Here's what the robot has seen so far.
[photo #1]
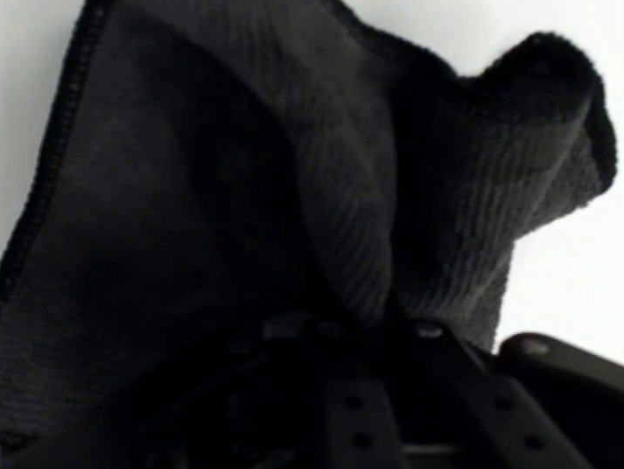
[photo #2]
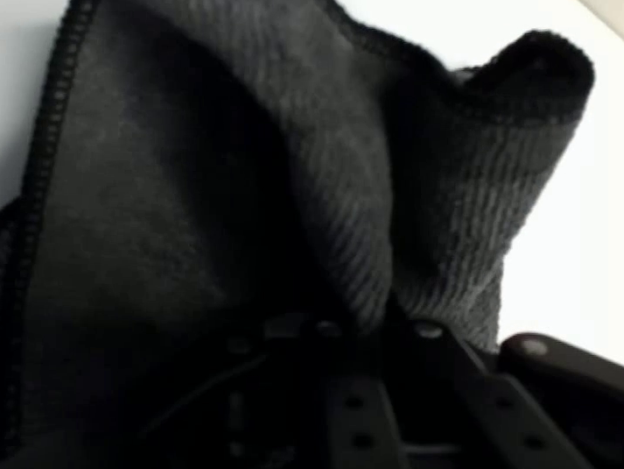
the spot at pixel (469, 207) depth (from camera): 13.2 centimetres
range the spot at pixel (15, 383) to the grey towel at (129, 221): 4.2 centimetres
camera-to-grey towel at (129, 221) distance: 13.3 centimetres
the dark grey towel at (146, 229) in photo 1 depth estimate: 13.8 centimetres
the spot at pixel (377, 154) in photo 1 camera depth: 13.4 centimetres
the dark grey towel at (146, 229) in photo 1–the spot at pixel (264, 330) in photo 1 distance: 3.4 centimetres
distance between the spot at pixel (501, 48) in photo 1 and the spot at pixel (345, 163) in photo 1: 10.3 centimetres
